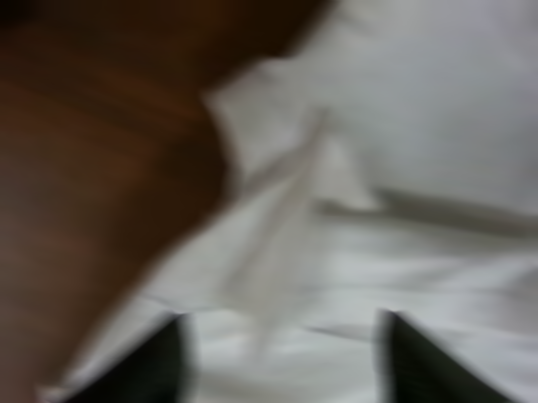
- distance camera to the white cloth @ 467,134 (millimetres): 183
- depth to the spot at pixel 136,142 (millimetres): 168
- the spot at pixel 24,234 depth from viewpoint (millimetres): 172
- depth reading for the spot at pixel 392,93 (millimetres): 176
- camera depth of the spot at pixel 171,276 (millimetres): 173
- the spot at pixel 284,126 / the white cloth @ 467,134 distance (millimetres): 97
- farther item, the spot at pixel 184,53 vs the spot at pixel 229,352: spot at pixel 229,352
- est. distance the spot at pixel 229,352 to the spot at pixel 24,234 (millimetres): 113
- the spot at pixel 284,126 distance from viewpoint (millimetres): 169
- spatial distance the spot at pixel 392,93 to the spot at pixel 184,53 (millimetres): 100
